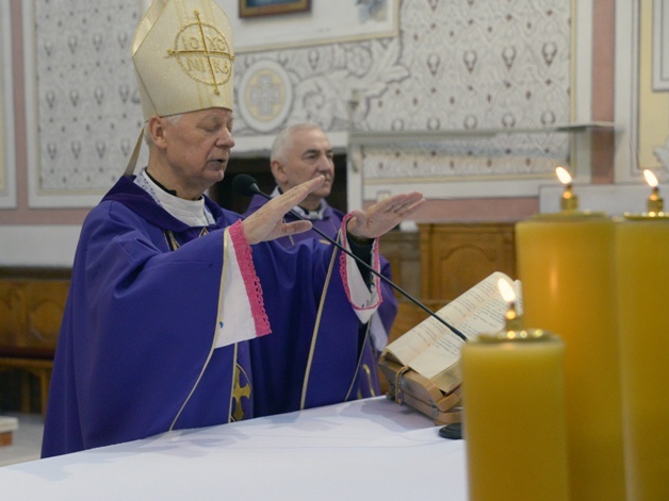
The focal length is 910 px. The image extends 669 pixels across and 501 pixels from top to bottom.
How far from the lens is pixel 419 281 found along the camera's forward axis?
270 inches

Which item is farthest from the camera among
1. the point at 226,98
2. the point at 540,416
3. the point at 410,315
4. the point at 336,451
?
the point at 410,315

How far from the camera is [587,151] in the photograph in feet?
21.6

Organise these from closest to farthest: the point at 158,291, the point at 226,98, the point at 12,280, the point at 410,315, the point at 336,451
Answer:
1. the point at 336,451
2. the point at 158,291
3. the point at 226,98
4. the point at 410,315
5. the point at 12,280

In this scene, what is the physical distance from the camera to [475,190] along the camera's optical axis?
6.95m

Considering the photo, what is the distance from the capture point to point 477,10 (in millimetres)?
6870

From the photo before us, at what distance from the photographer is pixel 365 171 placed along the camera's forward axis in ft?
24.1

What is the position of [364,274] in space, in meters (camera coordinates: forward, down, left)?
(2.51, 0.07, -0.08)

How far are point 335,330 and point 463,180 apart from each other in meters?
4.64

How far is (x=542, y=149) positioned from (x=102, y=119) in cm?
417

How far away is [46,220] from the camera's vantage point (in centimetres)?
885

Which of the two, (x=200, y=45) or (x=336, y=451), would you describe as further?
(x=200, y=45)

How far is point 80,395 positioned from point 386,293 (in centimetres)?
159

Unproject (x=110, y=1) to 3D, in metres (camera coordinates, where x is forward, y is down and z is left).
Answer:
(8.42, -2.31, 2.08)

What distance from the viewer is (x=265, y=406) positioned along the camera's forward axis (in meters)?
2.66

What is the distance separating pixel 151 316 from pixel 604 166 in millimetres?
5082

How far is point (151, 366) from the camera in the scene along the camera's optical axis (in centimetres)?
215

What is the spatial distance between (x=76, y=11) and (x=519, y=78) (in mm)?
4358

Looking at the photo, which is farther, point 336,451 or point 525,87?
point 525,87

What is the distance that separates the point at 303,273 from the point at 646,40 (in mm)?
4640

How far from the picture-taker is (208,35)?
2.97 m

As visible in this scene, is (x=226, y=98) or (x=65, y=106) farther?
(x=65, y=106)

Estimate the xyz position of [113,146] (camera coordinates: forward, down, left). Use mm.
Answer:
(8487, -977, 2068)
